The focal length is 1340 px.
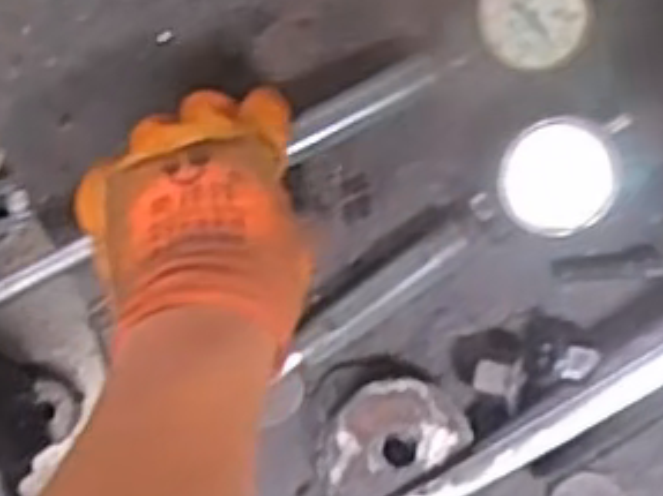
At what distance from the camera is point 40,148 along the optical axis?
66.2 cm

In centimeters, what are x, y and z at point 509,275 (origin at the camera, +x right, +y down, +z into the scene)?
(9.0, 1.4, 68.0)

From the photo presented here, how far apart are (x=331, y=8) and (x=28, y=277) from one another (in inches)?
7.99

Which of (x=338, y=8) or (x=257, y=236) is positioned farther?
(x=338, y=8)

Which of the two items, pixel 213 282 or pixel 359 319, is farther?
pixel 359 319

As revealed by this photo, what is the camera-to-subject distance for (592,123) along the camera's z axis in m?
0.64

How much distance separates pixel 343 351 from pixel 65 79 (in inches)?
7.63

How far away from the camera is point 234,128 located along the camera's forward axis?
579 mm

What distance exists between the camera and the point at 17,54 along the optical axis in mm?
663

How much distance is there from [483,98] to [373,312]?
119 millimetres

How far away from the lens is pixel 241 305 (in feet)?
1.74

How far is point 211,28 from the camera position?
0.68 m

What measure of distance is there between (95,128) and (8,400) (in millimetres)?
366

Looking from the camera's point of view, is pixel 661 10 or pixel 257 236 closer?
pixel 257 236

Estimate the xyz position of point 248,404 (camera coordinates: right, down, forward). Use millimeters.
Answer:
(-31, 58, 493)

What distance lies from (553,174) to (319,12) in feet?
0.47

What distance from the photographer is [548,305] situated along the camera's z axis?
67.2cm

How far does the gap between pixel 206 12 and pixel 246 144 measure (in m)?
0.13

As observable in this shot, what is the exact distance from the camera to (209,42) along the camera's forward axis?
676 millimetres

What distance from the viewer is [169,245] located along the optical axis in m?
0.55

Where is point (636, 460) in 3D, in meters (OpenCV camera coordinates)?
(0.152, 0.106, 0.671)
